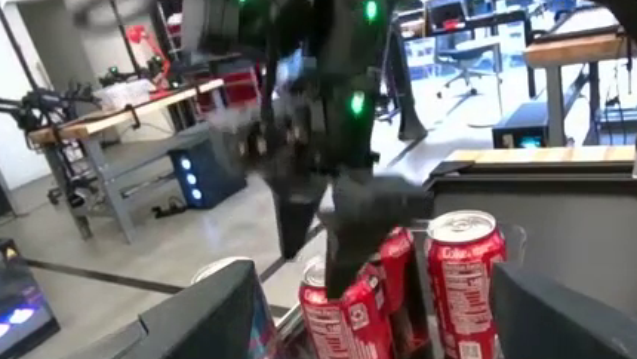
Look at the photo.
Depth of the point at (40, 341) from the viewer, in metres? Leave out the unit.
2.301
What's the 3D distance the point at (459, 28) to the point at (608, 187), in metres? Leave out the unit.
2.997
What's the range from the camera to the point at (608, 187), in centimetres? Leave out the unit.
64.0
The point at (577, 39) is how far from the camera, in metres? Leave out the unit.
1.771
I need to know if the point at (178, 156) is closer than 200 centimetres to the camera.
No
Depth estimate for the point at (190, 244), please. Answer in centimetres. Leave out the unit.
288.9
